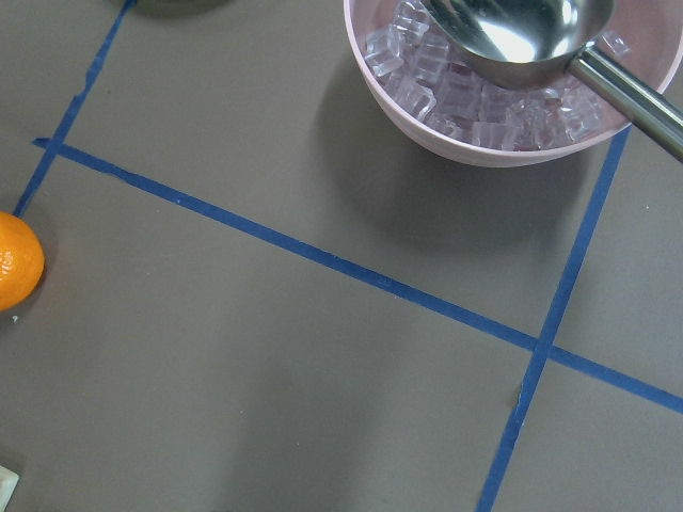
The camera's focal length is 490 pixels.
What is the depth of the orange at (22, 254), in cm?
35.4
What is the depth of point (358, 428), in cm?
34.3
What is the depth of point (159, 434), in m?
0.350
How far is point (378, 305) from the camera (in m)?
0.356
